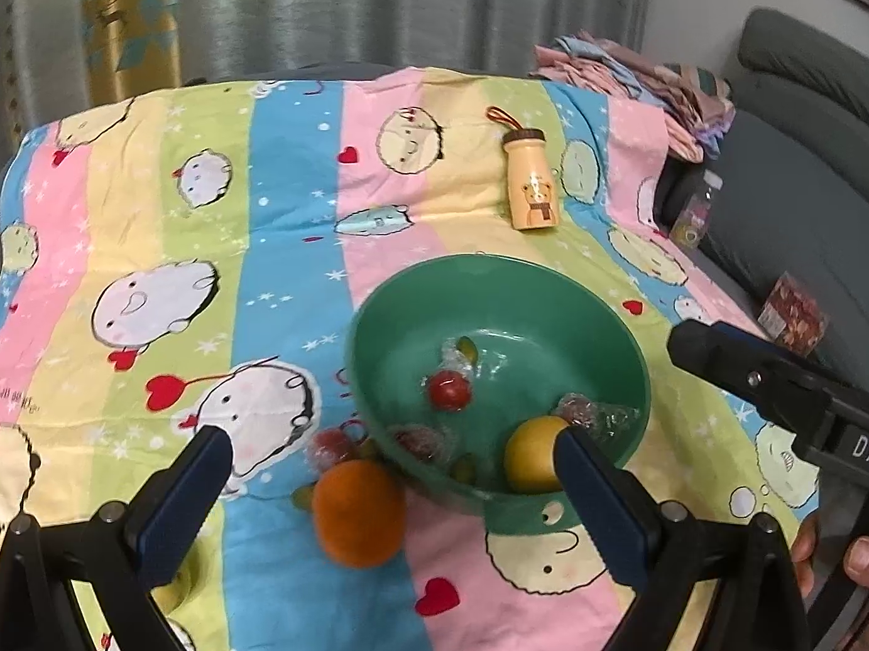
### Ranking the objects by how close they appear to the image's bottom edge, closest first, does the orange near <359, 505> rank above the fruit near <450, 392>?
Yes

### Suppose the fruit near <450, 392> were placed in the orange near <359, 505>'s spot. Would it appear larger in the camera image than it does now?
Yes

